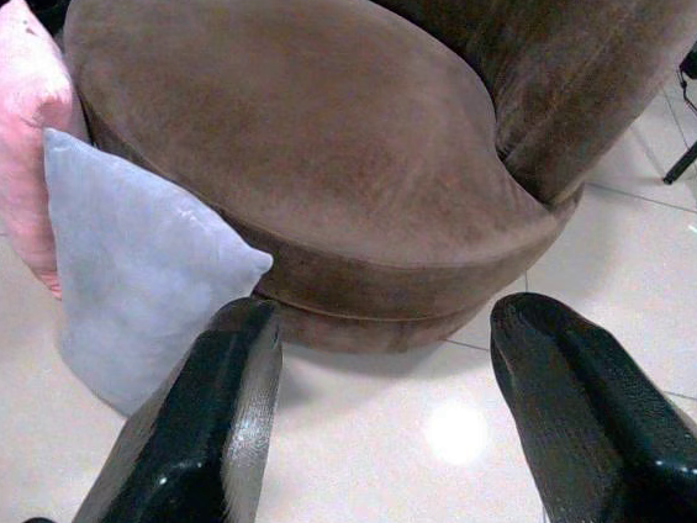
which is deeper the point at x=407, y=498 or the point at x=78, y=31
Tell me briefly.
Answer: The point at x=407, y=498, it's more distant.
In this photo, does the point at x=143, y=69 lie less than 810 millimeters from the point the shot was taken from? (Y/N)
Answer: Y.
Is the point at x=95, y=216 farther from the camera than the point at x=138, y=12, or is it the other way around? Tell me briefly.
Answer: The farther one is the point at x=138, y=12.
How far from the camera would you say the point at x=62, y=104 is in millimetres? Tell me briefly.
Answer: The depth is 612 millimeters.
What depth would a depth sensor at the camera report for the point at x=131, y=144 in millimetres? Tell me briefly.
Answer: The point at x=131, y=144 sits about 595 millimeters away.
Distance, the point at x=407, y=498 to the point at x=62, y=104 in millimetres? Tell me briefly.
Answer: Somewhere around 730 millimeters.
